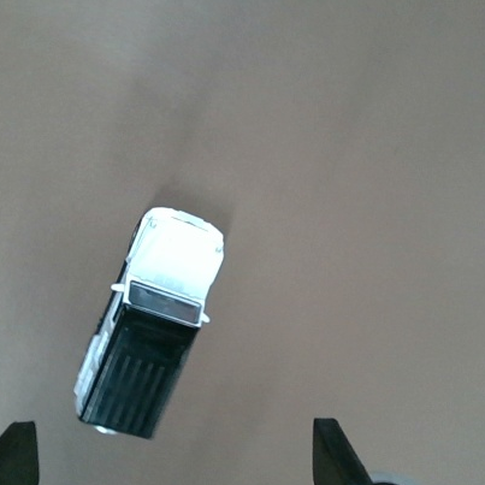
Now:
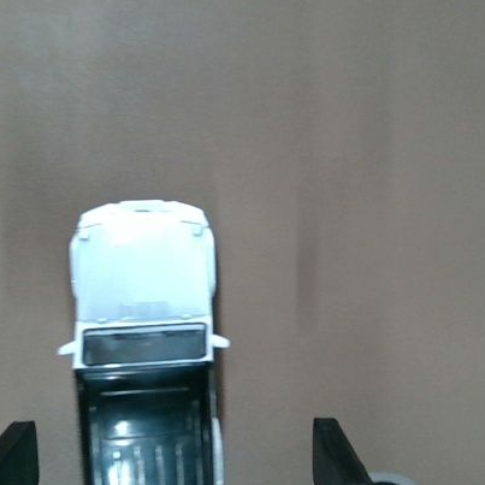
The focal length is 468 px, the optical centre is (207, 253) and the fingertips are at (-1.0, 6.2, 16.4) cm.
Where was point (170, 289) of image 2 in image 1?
[188, 276]
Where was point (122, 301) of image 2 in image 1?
[159, 271]
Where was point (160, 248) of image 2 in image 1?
[192, 249]
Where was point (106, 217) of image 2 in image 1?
[168, 217]
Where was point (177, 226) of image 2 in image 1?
[206, 240]
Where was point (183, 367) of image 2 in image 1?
[182, 325]
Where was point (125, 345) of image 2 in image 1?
[152, 299]
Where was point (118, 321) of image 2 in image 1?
[152, 283]
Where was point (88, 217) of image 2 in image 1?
[157, 212]
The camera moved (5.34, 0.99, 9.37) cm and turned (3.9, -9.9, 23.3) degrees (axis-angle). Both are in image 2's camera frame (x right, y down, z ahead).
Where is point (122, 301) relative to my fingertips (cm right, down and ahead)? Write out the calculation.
Same point in image 1: (159, 271)
Lens distortion: small
Corrected for the turn = (159, 271) rotated by (-3.9, 9.9, -23.3) degrees = (255, 304)
Parallax in x = 255 - 122 = 133 px
Pixels from centre = 255 - 207 = 48 px
Depth = (focal length * move right - pixels from centre * move ahead) / parallax = (468 * 5.34 - 48 * 9.37) / 133 = (2499.12 - 449.76) / 133 = 2049.36 / 133 = 15.4 cm
Right of the camera = (x - centre x) * depth / focal length = (122 - 207) * 15.4 / 468 = -2.8 cm
Down from the camera = (y - centre y) * depth / focal length = (301 - 253) * 15.4 / 468 = 1.6 cm
From the fingertips = (right, down, depth) - fingertips = (-2.8, 1.6, 15.4) - (-1.0, 6.2, 16.4) = (-1.8, -4.6, -1.0) cm
Between the fingers? no
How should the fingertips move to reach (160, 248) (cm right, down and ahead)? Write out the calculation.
Same point in image 1: (192, 249)
Lens distortion: small
Corrected for the turn = (192, 249) rotated by (-3.9, 9.9, -23.3) degrees = (277, 270)
Parallax in x = 277 - 160 = 117 px
Pixels from centre = 277 - 207 = 70 px
Depth = (focal length * move right - pixels from centre * move ahead) / parallax = (468 * 5.34 - 70 * 9.37) / 117 = (2499.12 - 655.9) / 117 = 1843.22 / 117 = 15.8 cm
Right of the camera = (x - centre x) * depth / focal length = (160 - 207) * 15.8 / 468 = -1.6 cm
Down from the camera = (y - centre y) * depth / focal length = (248 - 253) * 15.8 / 468 = -0.2 cm
From the fingertips = (right, down, depth) - fingertips = (-1.6, -0.2, 15.8) - (-1.0, 6.2, 16.4) = (-0.6, -6.4, -0.6) cm
Between the fingers? no
